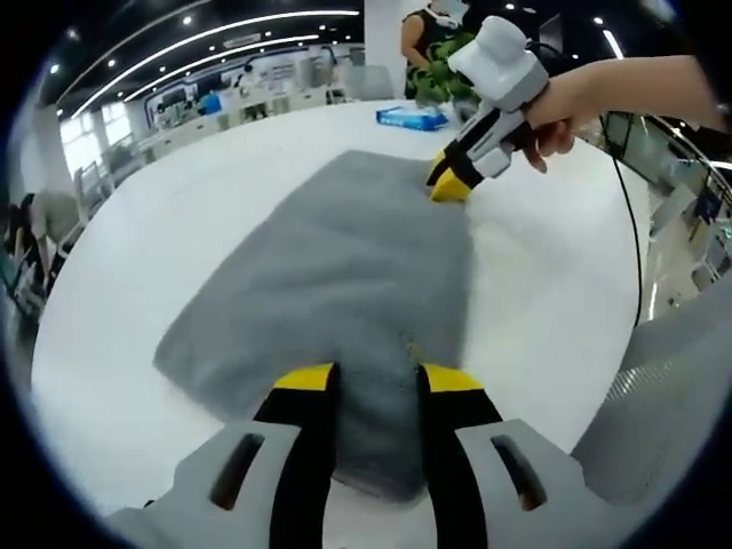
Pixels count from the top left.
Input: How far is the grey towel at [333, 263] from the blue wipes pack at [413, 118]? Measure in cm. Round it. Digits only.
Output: 50
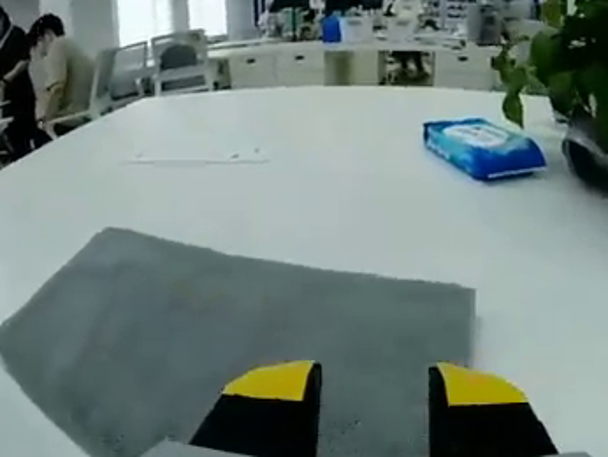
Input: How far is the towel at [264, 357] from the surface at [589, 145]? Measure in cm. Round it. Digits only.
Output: 40
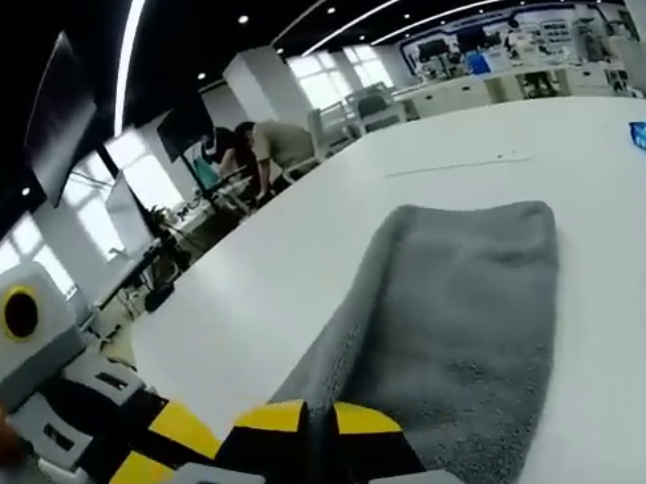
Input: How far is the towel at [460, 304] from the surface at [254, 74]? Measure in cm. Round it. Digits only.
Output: 422
